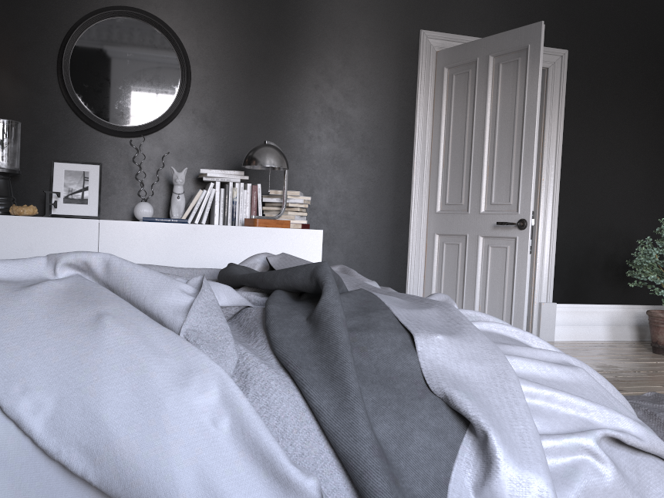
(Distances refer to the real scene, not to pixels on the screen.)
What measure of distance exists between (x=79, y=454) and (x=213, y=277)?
5.10ft

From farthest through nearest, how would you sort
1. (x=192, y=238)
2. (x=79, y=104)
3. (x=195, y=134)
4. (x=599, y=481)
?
(x=195, y=134), (x=79, y=104), (x=192, y=238), (x=599, y=481)

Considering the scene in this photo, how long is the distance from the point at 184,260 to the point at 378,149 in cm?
193

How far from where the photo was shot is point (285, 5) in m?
5.23

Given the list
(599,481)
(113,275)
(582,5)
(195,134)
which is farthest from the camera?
(582,5)

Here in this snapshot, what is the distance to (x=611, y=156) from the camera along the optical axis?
6190 millimetres

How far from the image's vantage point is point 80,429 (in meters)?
1.20

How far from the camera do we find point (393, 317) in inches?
62.8

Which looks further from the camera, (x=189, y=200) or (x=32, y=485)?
(x=189, y=200)

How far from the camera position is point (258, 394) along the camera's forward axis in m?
1.32

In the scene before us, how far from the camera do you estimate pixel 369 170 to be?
5.49 m

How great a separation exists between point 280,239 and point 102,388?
340 cm

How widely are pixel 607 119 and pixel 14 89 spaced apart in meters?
4.87

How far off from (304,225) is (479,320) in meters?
3.16

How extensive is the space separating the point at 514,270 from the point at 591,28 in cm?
258

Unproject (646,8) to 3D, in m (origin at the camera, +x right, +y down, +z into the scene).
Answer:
(2.82, -2.16, 6.23)

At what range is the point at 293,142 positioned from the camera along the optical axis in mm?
5291

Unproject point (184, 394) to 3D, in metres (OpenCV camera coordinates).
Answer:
(-0.27, 0.27, 1.26)

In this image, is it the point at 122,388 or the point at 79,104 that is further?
the point at 79,104

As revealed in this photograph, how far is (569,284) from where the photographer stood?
612 cm

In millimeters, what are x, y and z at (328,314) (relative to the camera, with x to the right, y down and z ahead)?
(-7, 141, 1461)

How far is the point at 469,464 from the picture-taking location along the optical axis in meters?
1.30

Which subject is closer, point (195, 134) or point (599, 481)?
point (599, 481)
